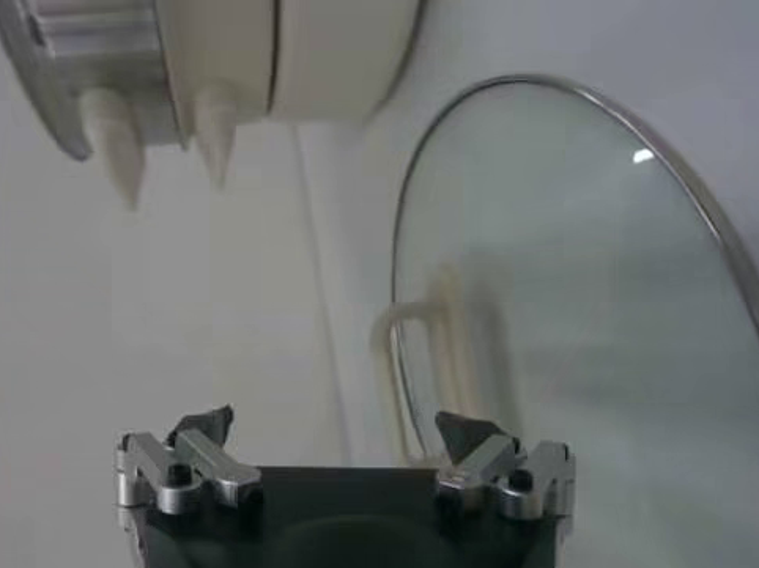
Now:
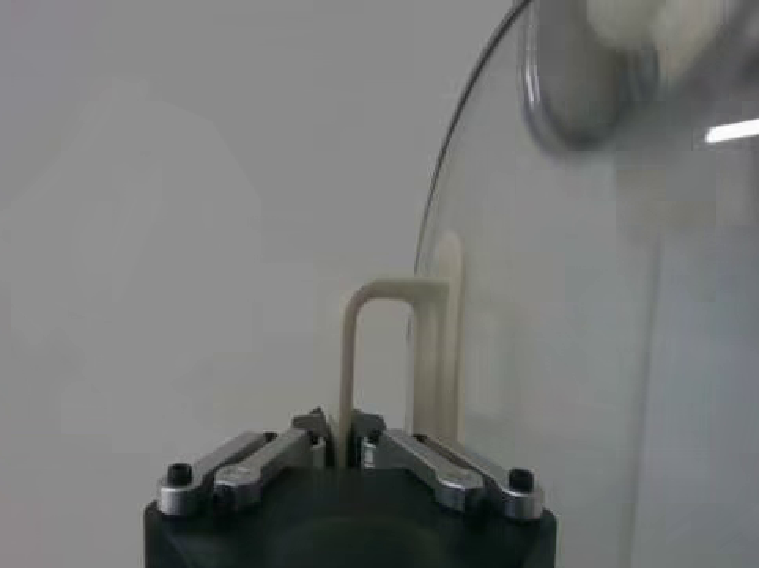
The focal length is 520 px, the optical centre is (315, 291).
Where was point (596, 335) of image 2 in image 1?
[274, 293]
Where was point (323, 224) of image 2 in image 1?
[19, 255]
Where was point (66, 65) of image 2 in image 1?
out of view
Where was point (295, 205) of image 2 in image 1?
out of view
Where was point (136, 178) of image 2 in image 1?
out of view
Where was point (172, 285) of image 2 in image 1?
out of view
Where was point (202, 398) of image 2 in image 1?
out of view
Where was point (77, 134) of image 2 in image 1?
out of view
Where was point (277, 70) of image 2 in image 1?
out of view
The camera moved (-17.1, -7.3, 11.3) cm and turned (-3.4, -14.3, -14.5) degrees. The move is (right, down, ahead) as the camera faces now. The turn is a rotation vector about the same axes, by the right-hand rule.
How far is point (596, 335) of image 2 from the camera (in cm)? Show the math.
Match in image 1: (274, 293)
Lens distortion: small
Without the rotation = (274, 293) rotated by (3.4, 14.3, 14.5) degrees = (408, 268)
Shift in x = 408 − 596 = -188 px
Pixels from centre = 408 − 315 = 93 px
Depth = (focal length × move right − pixels from centre × move ahead) / shift = (520 × (-17.1) − 93 × 11.3) / (-188) = (-8892 − 1050.9) / (-188) = -9942.9 / (-188) = 52.9 cm
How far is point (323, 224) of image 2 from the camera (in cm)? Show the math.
Match in image 1: (19, 255)
Lens distortion: small
Without the rotation = (19, 255) rotated by (3.4, 14.3, 14.5) degrees = (189, 178)
Shift in x = 189 − 323 = -134 px
Pixels from centre = 189 − 315 = -126 px
Depth = (focal length × move right − pixels from centre × move ahead) / shift = (520 × (-17.1) − (-126) × 11.3) / (-134) = (-8892 − (-1423.8)) / (-134) = -7468.2 / (-134) = 55.7 cm
